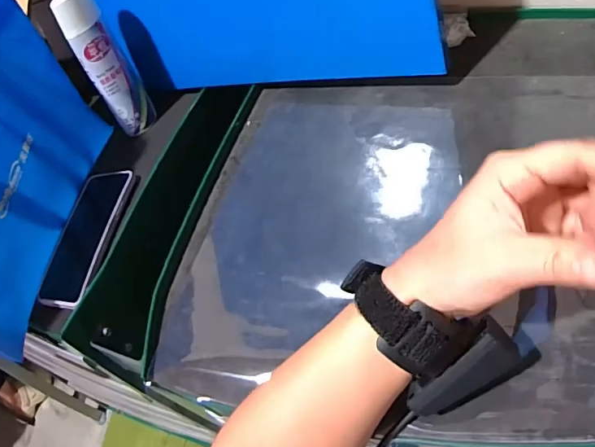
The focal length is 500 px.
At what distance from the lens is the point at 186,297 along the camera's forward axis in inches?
16.90

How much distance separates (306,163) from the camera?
0.467m

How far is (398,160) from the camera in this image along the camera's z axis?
0.431 metres

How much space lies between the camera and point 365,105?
1.622ft

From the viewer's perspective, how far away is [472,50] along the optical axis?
1.614ft

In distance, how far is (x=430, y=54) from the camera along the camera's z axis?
0.443 m

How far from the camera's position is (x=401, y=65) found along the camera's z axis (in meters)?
0.465

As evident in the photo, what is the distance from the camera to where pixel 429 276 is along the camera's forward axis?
233mm

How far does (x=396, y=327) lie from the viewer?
0.242 m
